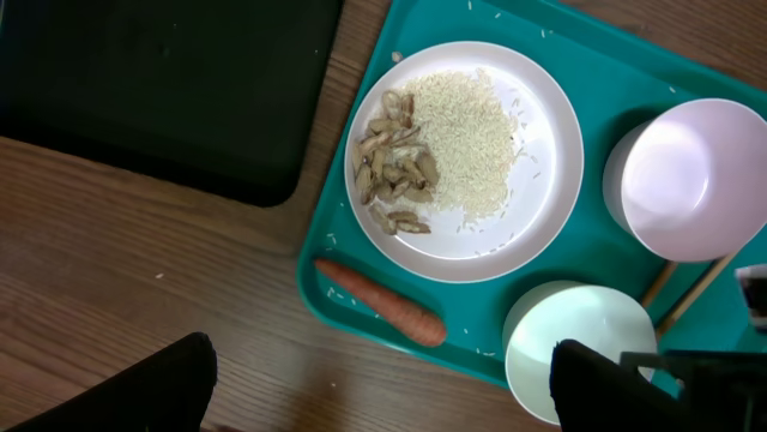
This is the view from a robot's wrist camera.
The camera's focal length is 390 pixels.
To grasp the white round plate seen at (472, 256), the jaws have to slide right.
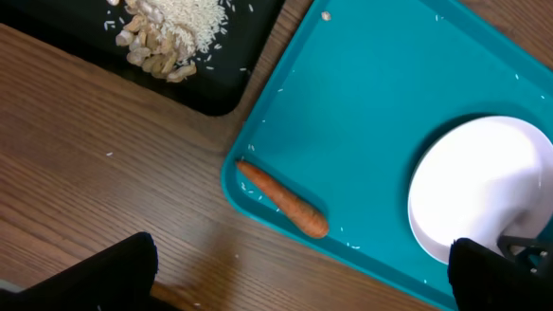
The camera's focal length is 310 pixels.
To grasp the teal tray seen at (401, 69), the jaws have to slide right.
